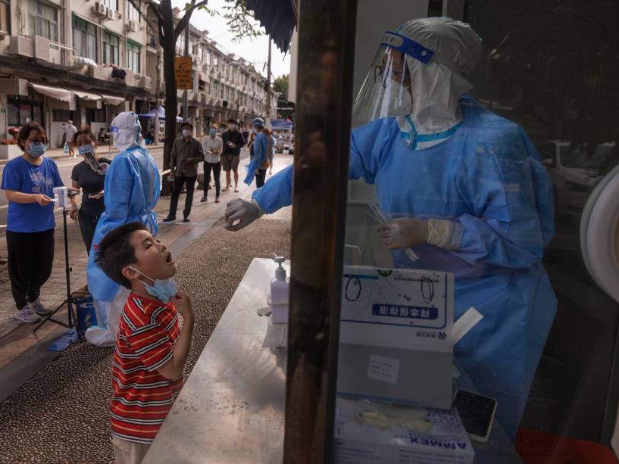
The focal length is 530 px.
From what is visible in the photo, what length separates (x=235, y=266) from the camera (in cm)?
675

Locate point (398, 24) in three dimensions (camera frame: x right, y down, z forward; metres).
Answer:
(0.28, -0.64, 1.66)

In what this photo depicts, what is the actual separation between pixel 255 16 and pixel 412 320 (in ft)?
7.56

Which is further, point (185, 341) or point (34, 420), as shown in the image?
point (34, 420)

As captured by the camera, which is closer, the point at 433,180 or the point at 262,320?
the point at 433,180

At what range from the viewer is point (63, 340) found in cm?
410

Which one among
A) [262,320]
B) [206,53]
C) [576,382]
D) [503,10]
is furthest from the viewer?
[206,53]

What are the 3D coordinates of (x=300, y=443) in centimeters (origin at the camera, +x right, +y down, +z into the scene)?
(-2, 45, 113)

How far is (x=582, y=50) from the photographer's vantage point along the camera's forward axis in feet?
6.36

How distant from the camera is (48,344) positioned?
410 centimetres

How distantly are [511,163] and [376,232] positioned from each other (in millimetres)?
444

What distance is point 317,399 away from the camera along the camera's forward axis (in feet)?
3.60

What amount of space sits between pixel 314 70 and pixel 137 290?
142 cm

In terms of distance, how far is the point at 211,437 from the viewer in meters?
1.63

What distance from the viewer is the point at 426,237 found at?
1513mm

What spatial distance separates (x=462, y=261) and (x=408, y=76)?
0.58 metres

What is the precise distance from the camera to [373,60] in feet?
5.57

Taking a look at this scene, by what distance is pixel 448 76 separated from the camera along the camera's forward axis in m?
1.60

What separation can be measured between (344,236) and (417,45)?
0.80 metres

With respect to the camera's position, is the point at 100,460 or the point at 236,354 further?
the point at 100,460

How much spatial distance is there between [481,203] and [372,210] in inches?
12.5

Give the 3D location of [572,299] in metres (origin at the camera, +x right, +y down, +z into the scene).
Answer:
(0.93, 0.24, 1.90)

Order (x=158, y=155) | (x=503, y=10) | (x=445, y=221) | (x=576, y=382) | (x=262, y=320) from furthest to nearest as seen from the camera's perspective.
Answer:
(x=158, y=155) → (x=262, y=320) → (x=503, y=10) → (x=576, y=382) → (x=445, y=221)
